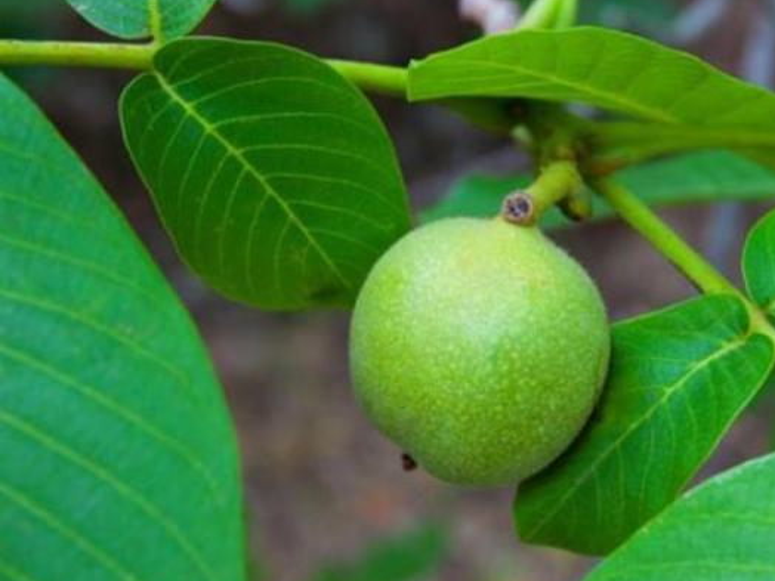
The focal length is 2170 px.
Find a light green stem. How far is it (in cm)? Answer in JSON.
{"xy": [542, 192], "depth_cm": 36.3}
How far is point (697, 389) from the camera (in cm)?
33.2
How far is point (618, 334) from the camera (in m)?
0.347
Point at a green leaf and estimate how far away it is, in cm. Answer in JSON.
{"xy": [613, 82], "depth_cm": 34.6}
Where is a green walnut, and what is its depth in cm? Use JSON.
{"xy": [478, 349], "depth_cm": 32.6}
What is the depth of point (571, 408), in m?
0.331
